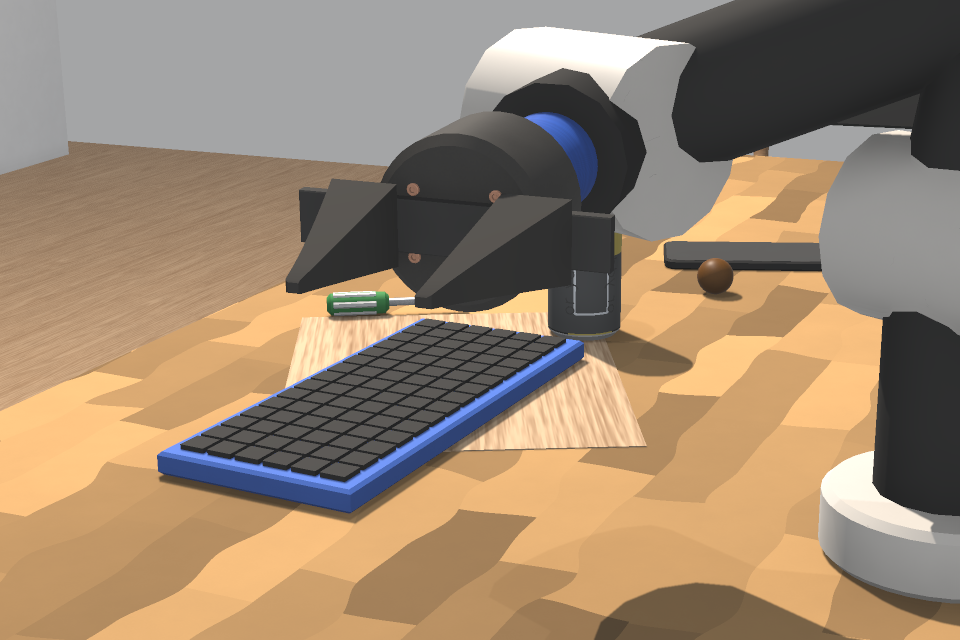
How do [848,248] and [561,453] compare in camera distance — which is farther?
[561,453]

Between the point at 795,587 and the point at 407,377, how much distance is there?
0.34 m

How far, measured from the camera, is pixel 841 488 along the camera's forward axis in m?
0.79

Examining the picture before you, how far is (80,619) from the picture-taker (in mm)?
736

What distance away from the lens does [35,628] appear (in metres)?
0.73

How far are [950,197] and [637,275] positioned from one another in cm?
61.5

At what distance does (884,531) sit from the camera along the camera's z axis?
0.74 metres

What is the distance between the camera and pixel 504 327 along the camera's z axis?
117.7cm

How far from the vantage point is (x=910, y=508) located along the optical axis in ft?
2.50

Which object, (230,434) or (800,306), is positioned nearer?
(230,434)

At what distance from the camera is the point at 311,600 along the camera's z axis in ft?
2.47

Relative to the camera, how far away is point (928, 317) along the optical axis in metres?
0.73

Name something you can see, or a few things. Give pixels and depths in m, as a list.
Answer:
- screwdriver (363, 303): 1.202 m
- keyboard (372, 414): 0.948 m

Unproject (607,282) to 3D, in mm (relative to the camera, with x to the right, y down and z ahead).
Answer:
(91, -27, 1131)

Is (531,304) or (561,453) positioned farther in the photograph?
(531,304)

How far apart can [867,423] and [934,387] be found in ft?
0.79

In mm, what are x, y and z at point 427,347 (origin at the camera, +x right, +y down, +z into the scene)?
(-36, 19, 1076)

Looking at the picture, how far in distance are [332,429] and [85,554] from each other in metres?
0.17
